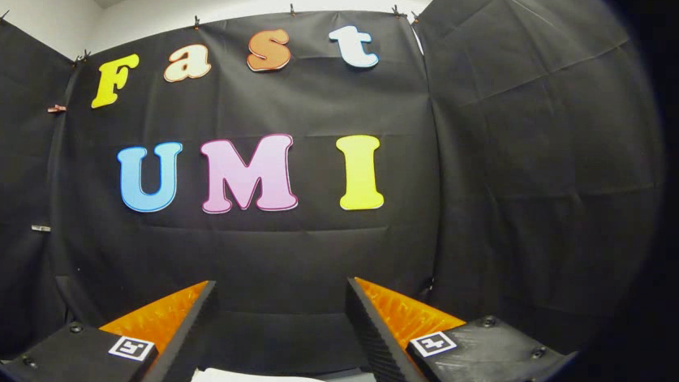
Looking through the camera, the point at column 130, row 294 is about 74.6 cm away.
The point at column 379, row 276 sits 86.1 cm from the camera.
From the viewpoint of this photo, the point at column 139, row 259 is 77.1 cm away.
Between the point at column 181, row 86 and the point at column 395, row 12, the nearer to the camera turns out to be the point at column 181, row 86.
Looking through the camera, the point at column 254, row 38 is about 94.1 cm away.
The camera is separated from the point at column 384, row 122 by 92.6 cm.
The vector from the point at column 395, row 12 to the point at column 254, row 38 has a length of 73.4 cm.
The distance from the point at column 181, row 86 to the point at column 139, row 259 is 83.9 cm.
